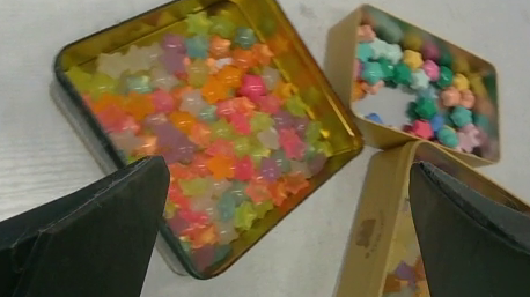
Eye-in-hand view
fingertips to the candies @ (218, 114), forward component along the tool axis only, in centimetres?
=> ~14.6 centimetres
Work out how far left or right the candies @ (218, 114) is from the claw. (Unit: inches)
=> 2.5 inches to the left
